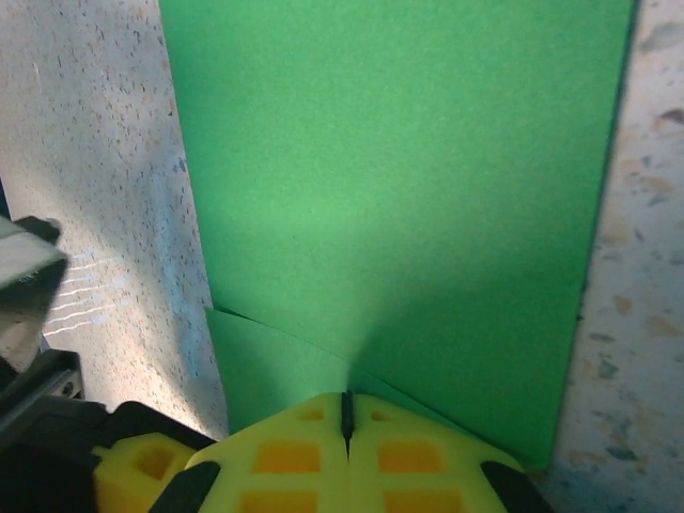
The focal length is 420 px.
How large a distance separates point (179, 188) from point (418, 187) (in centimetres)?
9.6

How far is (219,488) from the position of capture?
56mm

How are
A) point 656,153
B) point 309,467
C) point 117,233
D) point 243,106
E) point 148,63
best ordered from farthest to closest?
point 117,233, point 148,63, point 243,106, point 309,467, point 656,153

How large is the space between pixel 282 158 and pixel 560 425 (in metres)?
0.073

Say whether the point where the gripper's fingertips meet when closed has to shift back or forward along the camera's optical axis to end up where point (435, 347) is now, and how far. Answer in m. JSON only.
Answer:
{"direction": "back", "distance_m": 0.019}

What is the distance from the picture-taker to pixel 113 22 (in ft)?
0.480

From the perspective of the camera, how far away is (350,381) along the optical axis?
94mm

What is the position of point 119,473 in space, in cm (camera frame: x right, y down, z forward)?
(-5.9, 5.6, 11.0)

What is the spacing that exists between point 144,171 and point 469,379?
140 millimetres

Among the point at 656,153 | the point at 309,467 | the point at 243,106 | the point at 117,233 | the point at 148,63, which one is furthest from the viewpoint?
the point at 117,233

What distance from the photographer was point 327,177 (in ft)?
0.276

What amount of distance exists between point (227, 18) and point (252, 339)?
3.28 inches

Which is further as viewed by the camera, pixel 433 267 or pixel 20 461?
pixel 20 461

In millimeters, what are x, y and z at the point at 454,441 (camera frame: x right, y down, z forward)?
(18, 30, 68)

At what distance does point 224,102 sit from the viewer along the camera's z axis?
105 mm

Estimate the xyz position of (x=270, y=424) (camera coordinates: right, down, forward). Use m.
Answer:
(-0.013, 0.029, 0.074)

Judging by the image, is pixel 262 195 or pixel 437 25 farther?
pixel 262 195

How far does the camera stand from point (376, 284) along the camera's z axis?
81mm

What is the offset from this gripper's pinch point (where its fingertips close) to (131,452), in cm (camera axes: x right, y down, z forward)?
(-6.1, 1.9, 2.3)

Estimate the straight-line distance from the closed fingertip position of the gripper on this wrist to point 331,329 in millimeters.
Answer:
20

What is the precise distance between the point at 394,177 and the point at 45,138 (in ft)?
0.963

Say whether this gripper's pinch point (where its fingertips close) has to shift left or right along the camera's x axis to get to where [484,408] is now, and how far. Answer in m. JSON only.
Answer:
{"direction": "right", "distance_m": 0.022}

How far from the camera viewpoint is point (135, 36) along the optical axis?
13.6 cm

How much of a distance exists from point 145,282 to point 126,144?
0.195ft

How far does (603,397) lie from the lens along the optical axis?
0.182ft

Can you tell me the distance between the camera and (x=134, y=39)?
0.137 meters

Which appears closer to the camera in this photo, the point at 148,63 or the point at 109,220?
the point at 148,63
